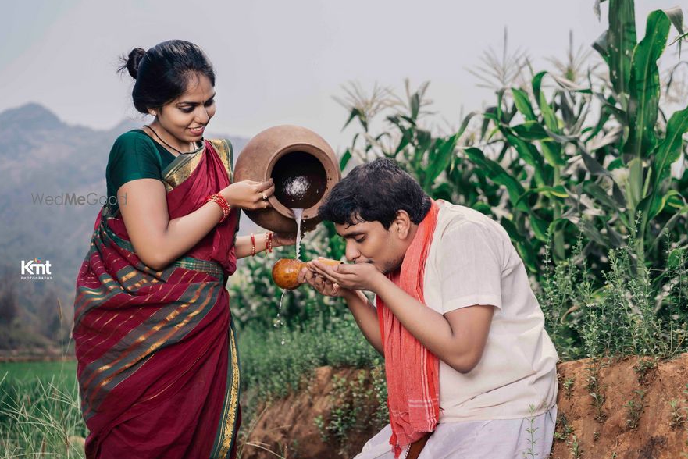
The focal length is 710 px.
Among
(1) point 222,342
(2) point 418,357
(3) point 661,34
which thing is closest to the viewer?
(2) point 418,357

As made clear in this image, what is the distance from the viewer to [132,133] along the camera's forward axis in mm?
2243

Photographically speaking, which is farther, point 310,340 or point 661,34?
point 310,340

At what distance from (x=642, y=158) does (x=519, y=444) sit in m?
1.94

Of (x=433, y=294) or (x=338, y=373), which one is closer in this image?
(x=433, y=294)

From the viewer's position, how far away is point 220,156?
252 cm

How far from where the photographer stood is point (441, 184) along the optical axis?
459 centimetres

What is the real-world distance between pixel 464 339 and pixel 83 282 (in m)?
1.26

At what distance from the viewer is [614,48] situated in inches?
132

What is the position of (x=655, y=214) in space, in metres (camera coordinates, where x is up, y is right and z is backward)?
(0.07, 1.48, -3.37)

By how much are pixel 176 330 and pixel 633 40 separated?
2.49 meters

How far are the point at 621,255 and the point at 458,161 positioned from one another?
55.5 inches

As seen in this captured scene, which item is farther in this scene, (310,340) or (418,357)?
(310,340)

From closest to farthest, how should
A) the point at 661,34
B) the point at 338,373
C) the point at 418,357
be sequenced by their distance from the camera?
the point at 418,357
the point at 661,34
the point at 338,373

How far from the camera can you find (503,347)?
1952 mm

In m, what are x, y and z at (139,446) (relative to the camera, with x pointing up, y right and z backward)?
(-0.67, -0.63, -2.23)

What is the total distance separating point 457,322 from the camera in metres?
1.86

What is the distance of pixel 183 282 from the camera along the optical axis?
2280 millimetres

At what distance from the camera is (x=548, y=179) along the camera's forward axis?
13.0 feet

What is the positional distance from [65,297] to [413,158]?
407 centimetres

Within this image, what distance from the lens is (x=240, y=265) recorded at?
247 inches

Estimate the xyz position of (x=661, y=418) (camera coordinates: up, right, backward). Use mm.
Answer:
(-590, 993, -2223)

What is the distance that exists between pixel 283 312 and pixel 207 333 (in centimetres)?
347
